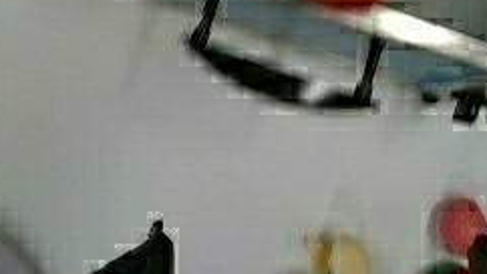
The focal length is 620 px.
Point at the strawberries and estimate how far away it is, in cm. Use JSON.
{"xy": [455, 246], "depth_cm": 56.9}
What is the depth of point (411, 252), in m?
0.57
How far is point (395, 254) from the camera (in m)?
0.57
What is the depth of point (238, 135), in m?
0.57
